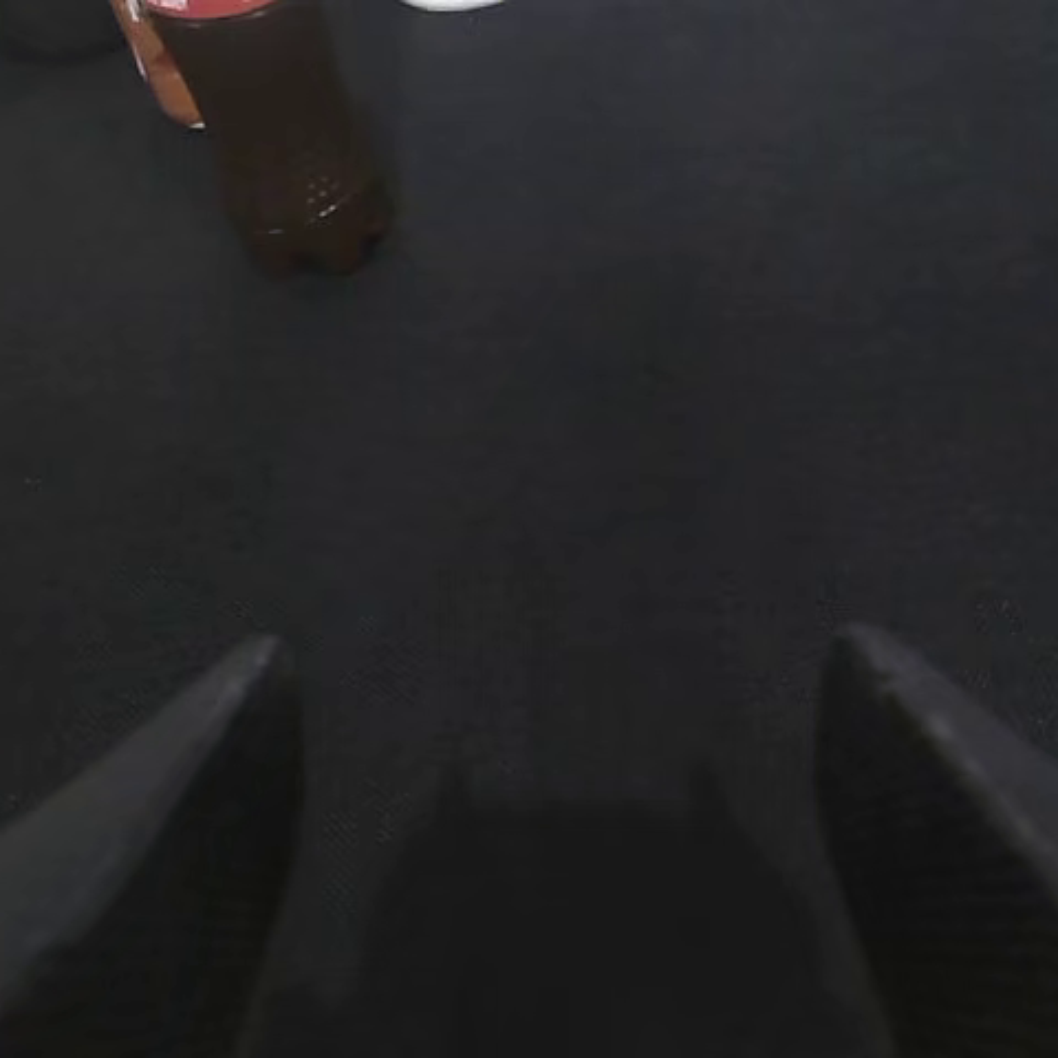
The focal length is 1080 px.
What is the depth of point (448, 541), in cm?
30.0
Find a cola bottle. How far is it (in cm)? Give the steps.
Pixel: (307, 199)
Edges: (215, 148), (348, 101)
Size in pixels = √((348 − 215)² + (148 − 101)²) = 141 px
True size ≈ 4.5 cm
Distance from the camera = focal length × true size / size in pixels = 1080 × 4.5 / 141 = 34.5 cm
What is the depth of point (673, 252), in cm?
36.6
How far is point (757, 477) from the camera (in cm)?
30.2
